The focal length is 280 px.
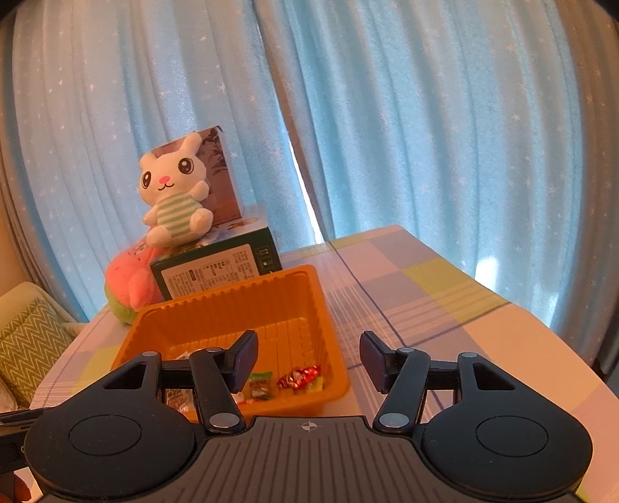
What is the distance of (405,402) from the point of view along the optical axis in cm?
6.3

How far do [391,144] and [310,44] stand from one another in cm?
33.6

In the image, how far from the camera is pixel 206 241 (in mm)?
436

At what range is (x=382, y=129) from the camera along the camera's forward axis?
24.29 inches

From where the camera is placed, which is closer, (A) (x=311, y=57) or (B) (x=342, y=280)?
(B) (x=342, y=280)

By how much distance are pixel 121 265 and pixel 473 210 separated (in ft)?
2.723

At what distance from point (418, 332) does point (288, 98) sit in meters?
0.548

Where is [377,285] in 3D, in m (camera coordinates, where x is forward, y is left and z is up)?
(0.449, -0.110, -0.028)

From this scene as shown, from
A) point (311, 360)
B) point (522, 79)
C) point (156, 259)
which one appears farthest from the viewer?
point (522, 79)

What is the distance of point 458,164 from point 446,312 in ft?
1.456

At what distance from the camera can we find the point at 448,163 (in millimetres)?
619

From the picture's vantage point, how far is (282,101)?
576 millimetres

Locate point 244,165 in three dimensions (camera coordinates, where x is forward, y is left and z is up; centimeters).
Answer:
(64.8, 15.1, 24.4)

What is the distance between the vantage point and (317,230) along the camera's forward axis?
71.6 centimetres

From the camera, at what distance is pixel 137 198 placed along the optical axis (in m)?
0.754

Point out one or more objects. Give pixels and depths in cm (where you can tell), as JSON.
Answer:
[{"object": "green candy", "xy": [260, 385], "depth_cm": 29.2}, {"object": "cushioned chair", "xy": [27, 344]}]

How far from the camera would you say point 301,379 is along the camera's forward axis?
27.5 centimetres
